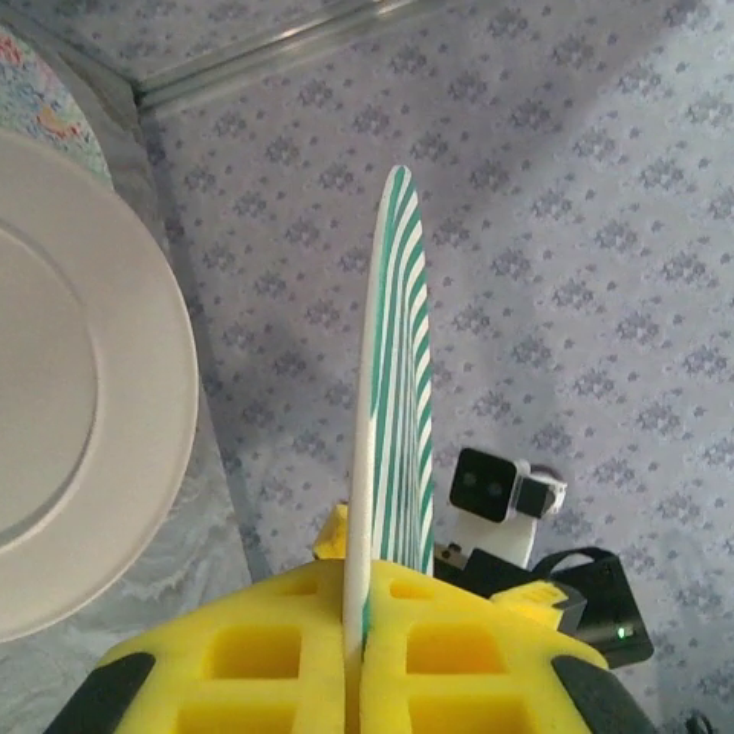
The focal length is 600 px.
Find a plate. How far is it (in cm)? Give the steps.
Location: (22, 360)
Edges: (22, 136), (22, 635)
Apparent size = 635 - 136 = 499 px
Physical size: about 23.5 cm
Distance = focal length * physical size / apparent size = 600 * 23.5 / 499 = 28.3 cm
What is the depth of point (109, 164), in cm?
70.1
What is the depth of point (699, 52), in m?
0.698
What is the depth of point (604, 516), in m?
0.769
